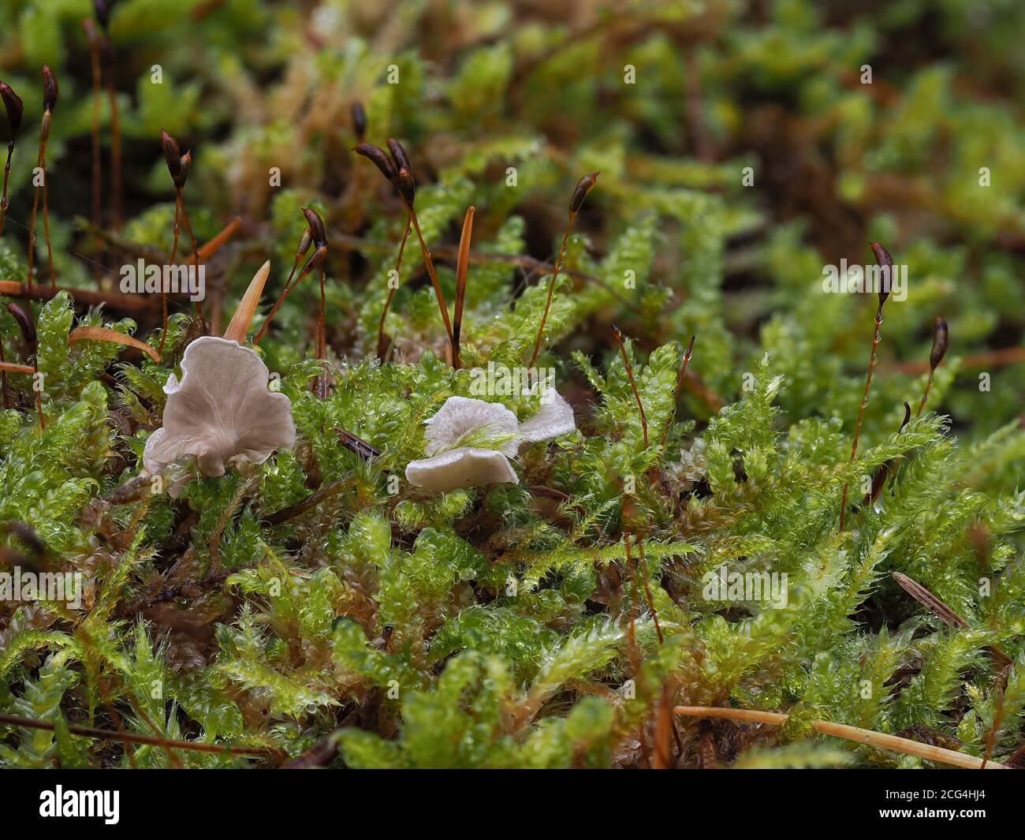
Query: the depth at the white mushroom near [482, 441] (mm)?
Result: Approximately 86 millimeters.
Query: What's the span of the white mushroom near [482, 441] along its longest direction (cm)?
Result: My estimate is 1.3 centimeters.
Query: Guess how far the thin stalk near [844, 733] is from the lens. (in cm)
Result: Its depth is about 8.3 centimeters.
